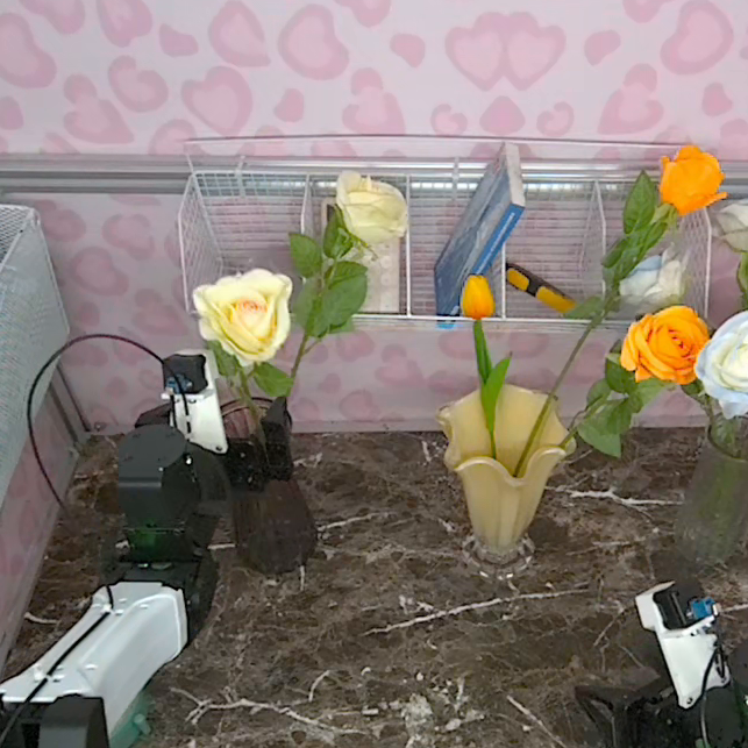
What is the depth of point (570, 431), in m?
0.893
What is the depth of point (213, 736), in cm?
94.2
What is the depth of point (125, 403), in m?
1.240
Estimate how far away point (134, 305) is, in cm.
111.8
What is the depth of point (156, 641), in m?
0.630
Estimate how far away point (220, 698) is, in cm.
97.1
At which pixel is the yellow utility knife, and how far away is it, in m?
(525, 278), 0.998 m
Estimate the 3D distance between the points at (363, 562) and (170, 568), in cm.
41.5
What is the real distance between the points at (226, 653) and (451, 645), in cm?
26.2
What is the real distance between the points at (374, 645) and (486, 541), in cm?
18.0
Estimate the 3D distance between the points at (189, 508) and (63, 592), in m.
0.445
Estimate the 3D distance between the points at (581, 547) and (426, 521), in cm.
20.1
